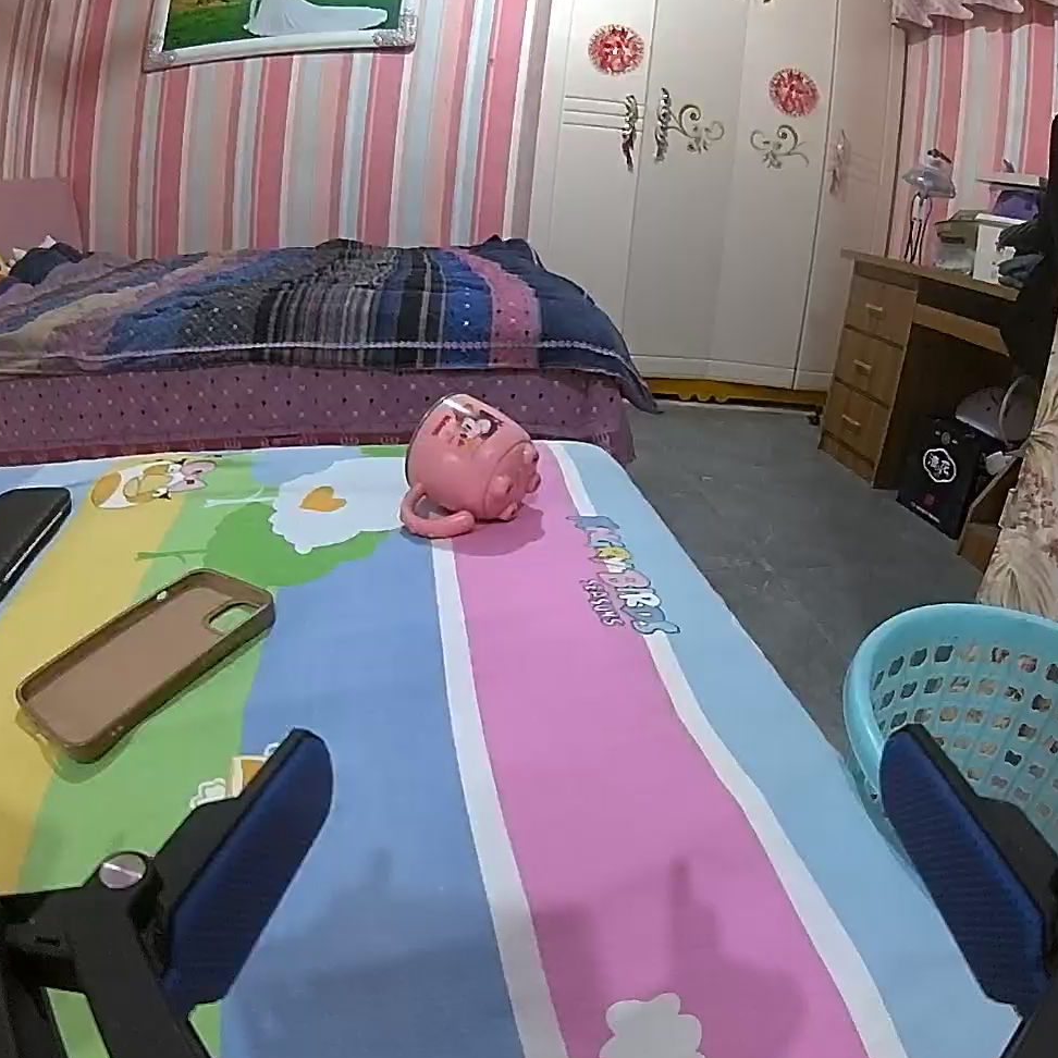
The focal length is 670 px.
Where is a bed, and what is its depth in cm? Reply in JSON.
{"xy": [219, 330], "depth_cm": 103.6}
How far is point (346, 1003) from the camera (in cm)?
16.1
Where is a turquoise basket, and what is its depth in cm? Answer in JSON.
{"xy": [1053, 743], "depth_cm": 37.3}
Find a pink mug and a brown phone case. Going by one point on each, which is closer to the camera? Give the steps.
Pink mug: pixel (472, 462), depth ≈ 42.6 cm
Brown phone case: pixel (150, 656), depth ≈ 28.2 cm
Depths: 28.2 < 42.6
Closer: brown phone case
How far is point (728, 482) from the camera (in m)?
1.957
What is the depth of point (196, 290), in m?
1.194
